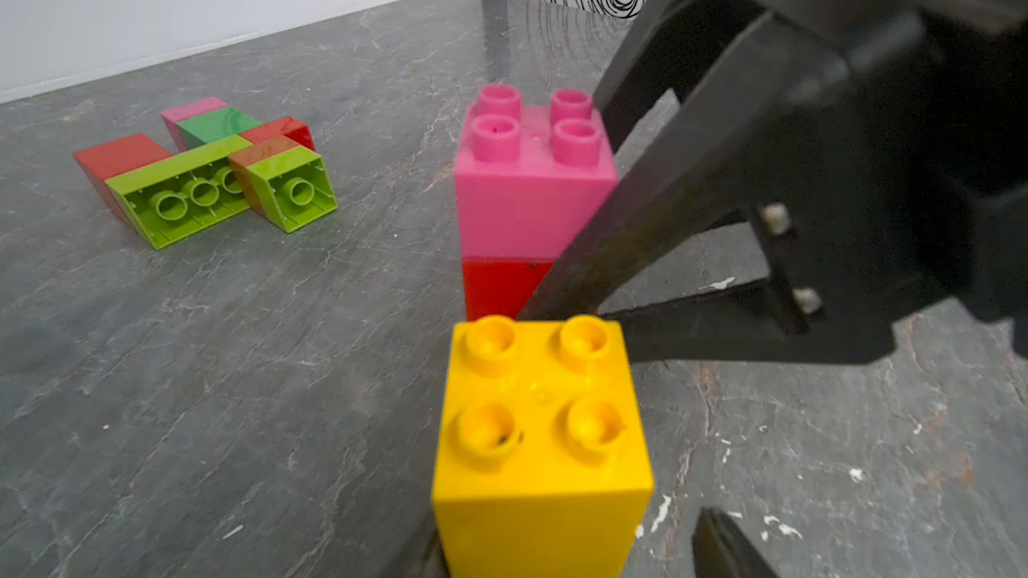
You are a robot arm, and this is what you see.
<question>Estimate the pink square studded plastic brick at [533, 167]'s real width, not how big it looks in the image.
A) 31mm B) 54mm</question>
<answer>A</answer>
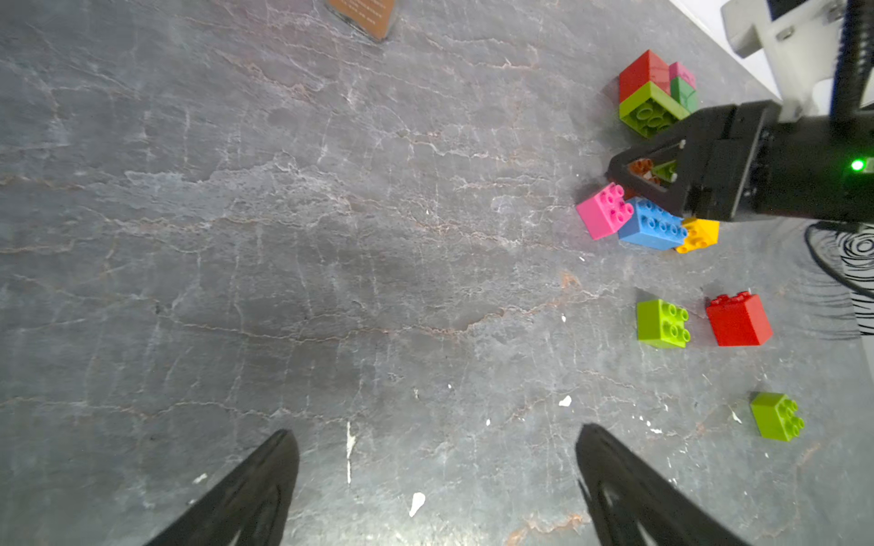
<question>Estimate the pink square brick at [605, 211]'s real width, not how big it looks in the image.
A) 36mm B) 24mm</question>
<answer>A</answer>
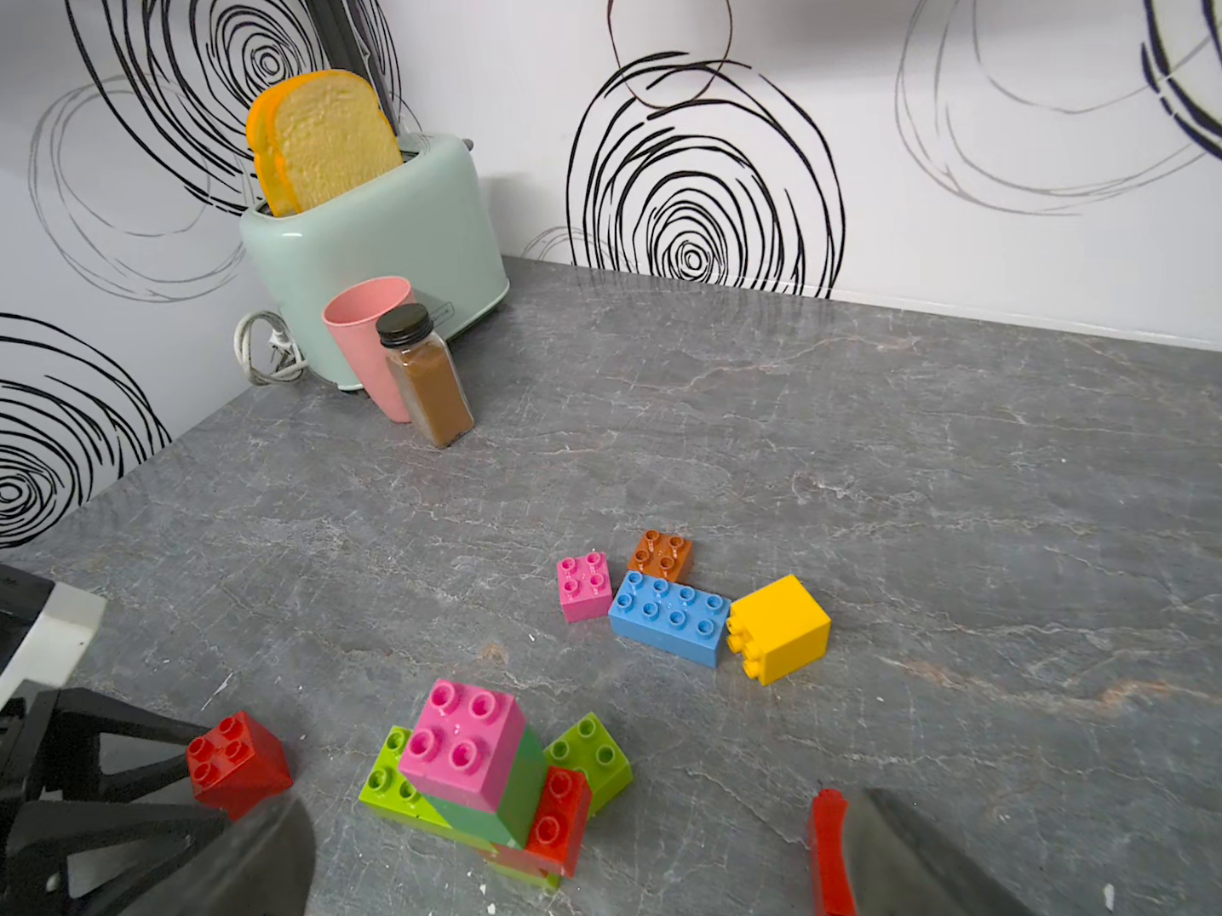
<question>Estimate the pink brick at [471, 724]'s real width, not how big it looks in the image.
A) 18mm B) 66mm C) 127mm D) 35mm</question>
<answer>D</answer>
